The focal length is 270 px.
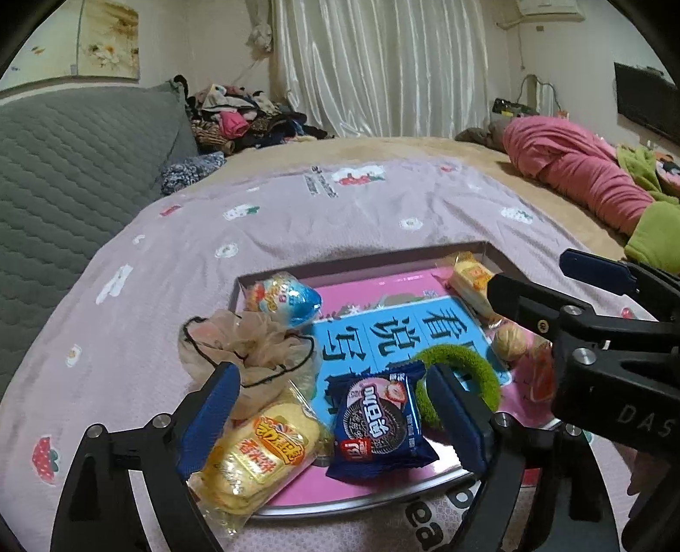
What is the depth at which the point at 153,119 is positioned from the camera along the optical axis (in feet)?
2.616

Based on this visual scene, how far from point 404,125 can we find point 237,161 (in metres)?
1.793

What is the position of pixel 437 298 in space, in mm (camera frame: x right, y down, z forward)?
(101, 23, 263)

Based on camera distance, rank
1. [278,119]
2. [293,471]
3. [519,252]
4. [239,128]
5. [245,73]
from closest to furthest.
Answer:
[293,471] → [519,252] → [239,128] → [278,119] → [245,73]

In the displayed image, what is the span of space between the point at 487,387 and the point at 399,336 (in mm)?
90

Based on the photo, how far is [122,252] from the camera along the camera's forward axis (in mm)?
394

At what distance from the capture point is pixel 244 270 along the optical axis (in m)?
0.315

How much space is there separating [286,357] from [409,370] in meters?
0.089

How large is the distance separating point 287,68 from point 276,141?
99.5cm

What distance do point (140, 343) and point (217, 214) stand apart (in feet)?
1.035

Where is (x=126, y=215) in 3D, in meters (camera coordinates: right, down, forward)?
(-0.665, -0.202, 0.622)

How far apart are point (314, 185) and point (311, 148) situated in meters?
0.665

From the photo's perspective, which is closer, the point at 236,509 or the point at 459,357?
the point at 236,509

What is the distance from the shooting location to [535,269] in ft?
0.945

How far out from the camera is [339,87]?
6.119 ft

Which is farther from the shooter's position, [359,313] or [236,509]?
[359,313]

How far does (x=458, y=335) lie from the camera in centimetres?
22.3

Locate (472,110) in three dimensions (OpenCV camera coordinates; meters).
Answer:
(1.423, -1.816, 2.219)

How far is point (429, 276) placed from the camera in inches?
11.51

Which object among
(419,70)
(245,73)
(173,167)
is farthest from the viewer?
(419,70)

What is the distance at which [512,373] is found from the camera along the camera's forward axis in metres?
0.181

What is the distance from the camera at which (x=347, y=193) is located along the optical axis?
50.4 centimetres

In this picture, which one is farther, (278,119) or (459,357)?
(278,119)
